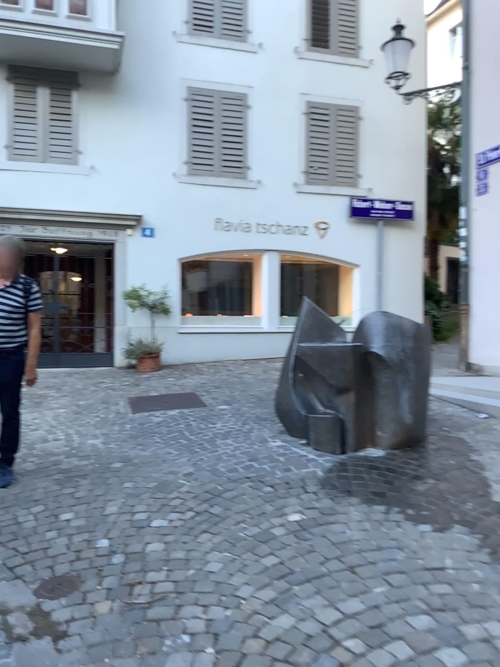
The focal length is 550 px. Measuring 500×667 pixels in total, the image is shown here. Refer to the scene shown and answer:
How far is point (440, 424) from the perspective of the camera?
474 centimetres

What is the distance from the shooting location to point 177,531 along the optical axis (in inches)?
121

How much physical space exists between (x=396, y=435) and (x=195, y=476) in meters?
1.56

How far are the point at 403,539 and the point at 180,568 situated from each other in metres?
1.15

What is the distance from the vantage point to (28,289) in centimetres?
396

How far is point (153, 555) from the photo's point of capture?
2.82 metres

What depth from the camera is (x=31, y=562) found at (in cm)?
282

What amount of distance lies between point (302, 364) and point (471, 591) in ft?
7.58

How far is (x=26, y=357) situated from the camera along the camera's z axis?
3.99 metres

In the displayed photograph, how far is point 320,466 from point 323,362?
2.62ft

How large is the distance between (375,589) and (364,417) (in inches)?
75.9

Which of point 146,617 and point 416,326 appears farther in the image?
point 416,326

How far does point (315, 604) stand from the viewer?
2.31 m

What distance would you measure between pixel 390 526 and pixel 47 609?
176cm

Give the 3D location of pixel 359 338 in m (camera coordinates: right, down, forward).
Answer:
(0.86, 0.10, 4.29)

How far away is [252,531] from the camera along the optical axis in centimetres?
300

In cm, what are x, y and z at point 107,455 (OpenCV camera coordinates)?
(-114, 104, 444)

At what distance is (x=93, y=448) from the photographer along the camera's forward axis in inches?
183

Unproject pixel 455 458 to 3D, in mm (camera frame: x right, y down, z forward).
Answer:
(1488, 952, 3973)
